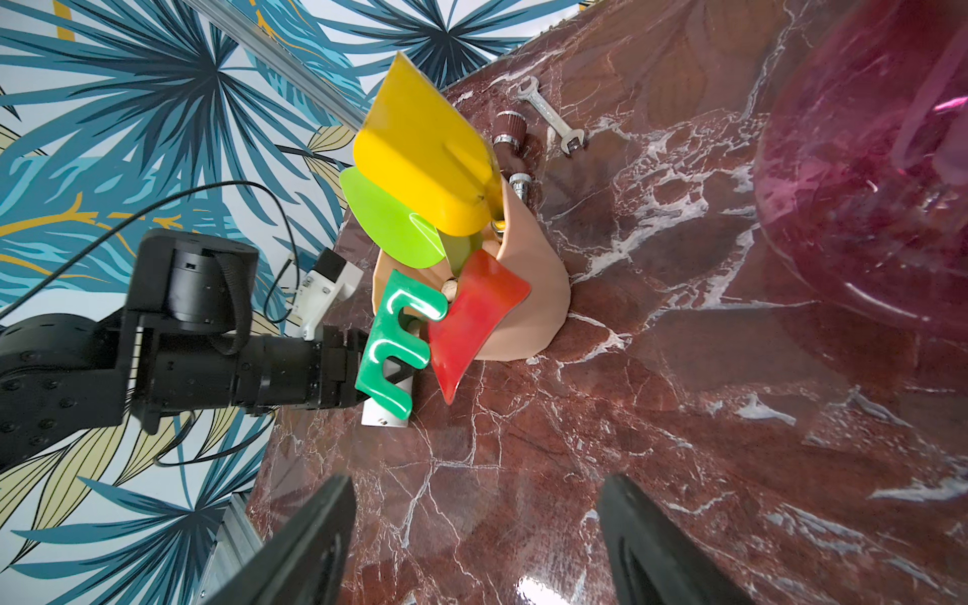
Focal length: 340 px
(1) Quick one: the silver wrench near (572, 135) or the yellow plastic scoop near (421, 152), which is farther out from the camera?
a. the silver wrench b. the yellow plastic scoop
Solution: a.
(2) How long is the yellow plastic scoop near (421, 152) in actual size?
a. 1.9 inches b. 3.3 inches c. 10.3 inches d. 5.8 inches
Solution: b.
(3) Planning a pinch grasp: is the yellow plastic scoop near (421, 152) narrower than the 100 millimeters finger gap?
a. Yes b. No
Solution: a.
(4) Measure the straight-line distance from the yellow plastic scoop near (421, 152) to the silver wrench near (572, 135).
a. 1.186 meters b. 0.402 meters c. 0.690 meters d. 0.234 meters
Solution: d.
